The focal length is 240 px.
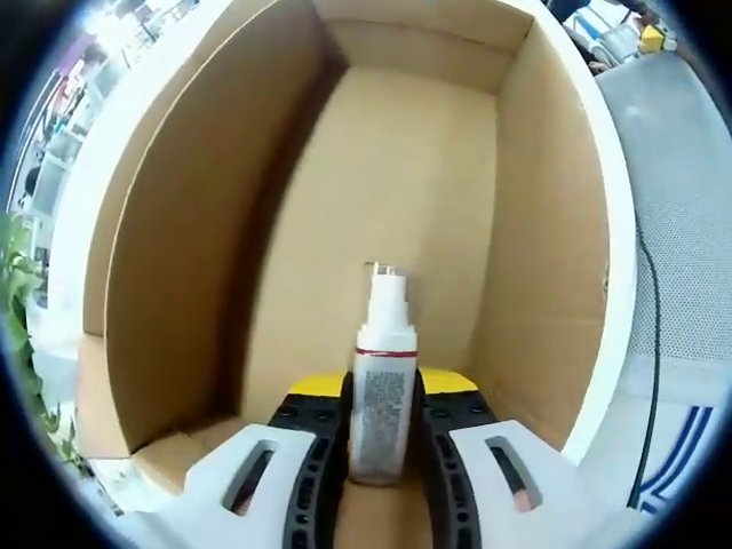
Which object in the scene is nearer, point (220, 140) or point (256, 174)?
point (220, 140)

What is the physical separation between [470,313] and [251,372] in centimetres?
13.7

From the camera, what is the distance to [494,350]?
10.0 cm

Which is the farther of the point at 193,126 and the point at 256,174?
the point at 256,174

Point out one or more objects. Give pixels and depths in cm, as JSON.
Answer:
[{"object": "bottle", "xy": [381, 378], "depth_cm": 9.7}, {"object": "box", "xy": [172, 206], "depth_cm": 7.2}]

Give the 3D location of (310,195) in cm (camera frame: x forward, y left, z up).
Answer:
(13.9, 4.0, 4.2)

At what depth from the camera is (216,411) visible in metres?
0.114

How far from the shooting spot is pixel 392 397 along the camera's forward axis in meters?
0.093

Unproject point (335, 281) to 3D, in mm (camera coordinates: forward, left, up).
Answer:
(132, 22, -10)

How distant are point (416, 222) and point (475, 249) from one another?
3.8 cm

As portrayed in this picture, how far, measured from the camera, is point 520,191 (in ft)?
0.339

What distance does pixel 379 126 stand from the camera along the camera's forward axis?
0.144 m

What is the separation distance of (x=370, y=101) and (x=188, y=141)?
127mm

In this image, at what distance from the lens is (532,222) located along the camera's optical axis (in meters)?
0.090

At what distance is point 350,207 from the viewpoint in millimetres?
137

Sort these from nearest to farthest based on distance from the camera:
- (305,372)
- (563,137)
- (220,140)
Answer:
(563,137) < (220,140) < (305,372)

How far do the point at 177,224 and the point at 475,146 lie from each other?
0.586 ft

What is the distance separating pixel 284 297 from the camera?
131 millimetres
